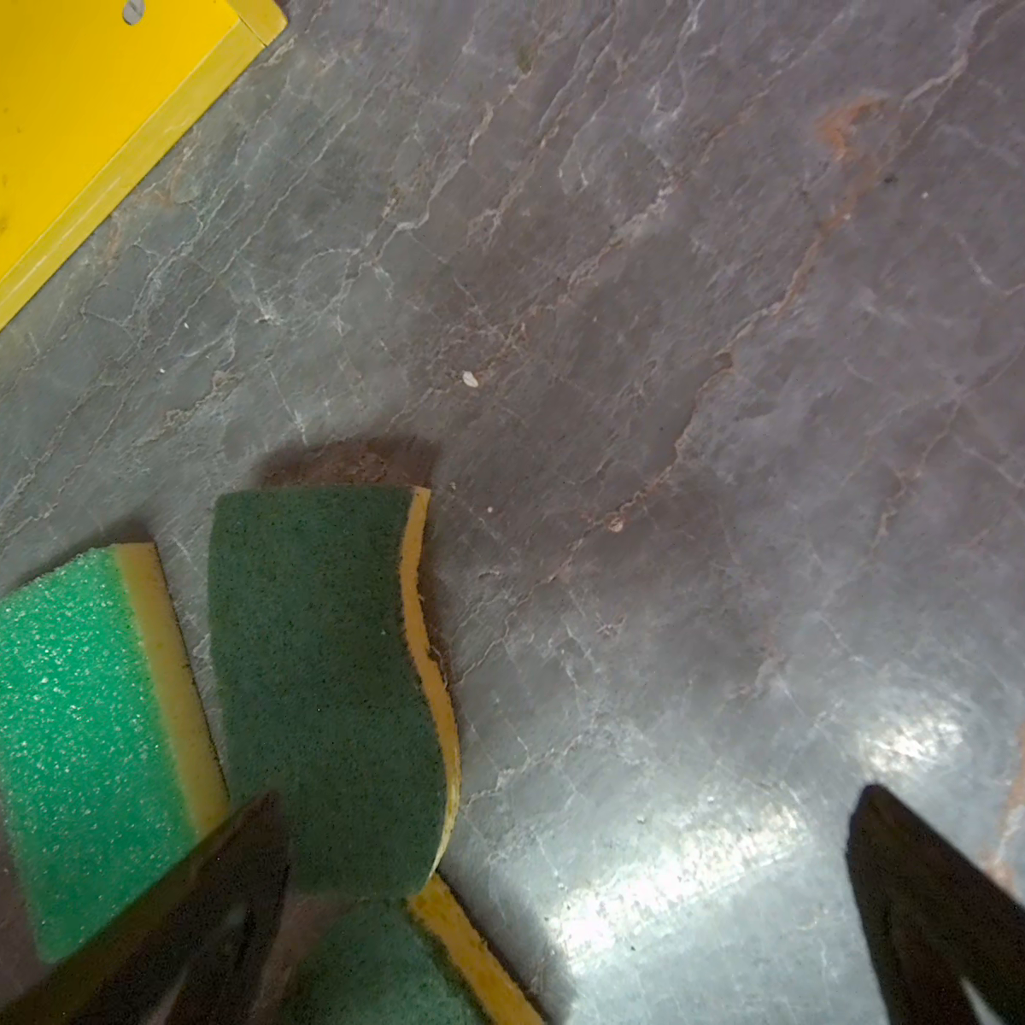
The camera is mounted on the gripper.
**Width across the dark green wavy sponge at (341, 731), please. In millimeters, please. Don't use digits.**
sixty-five millimetres

**Let me know the depth of the dark green wavy sponge at (341, 731). In millimeters, please. Don't use digits.**
one hundred sixty-five millimetres

**How far does the camera sit from the bright green-topped rectangular sponge at (79, 667)? In millimeters, please. Don't use digits.**
one hundred ninety-two millimetres

**Give the 3D distance separating the bright green-topped rectangular sponge at (79, 667) and the dark green wavy sponge at (341, 731). In millimeters, please. Don't use digits.**
one hundred two millimetres

